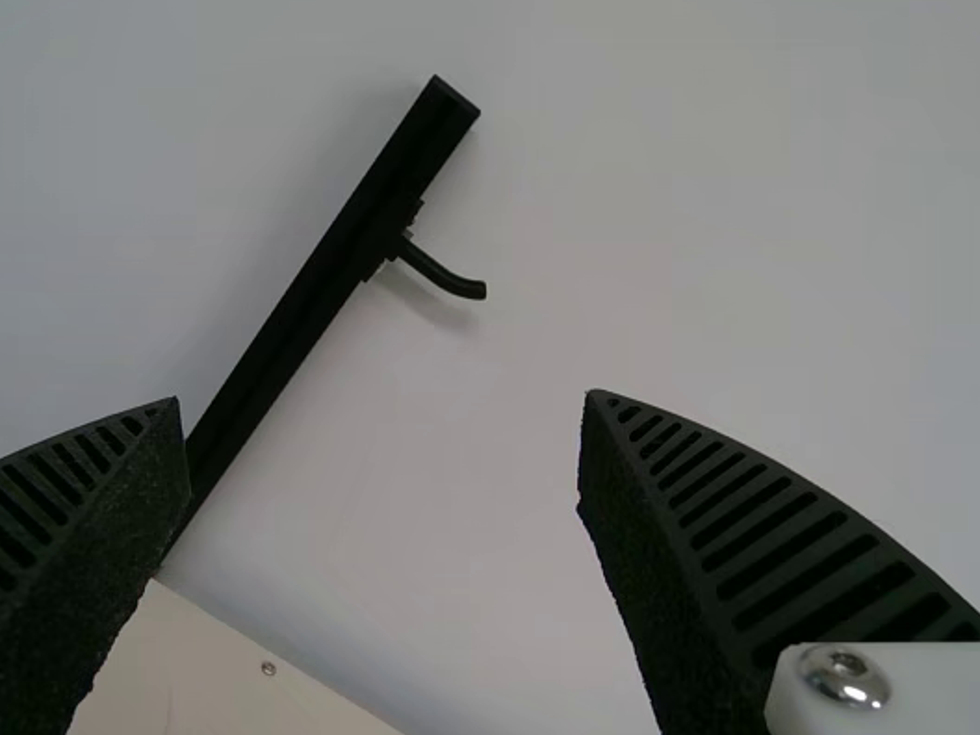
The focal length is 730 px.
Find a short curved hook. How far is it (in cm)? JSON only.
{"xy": [442, 277], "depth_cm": 53.3}
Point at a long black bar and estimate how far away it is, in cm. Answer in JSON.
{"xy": [305, 312], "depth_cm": 53.5}
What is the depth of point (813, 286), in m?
0.546
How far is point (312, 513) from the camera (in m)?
0.640
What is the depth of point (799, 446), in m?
0.590
